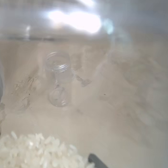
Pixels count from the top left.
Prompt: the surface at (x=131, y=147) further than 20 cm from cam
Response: Yes.

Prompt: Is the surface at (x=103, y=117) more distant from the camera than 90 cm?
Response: No.

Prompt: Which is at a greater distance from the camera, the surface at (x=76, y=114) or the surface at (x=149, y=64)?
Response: The surface at (x=149, y=64).

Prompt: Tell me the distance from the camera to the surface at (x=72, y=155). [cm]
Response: 8.7 cm.

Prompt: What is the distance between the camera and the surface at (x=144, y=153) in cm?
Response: 35.7 cm.

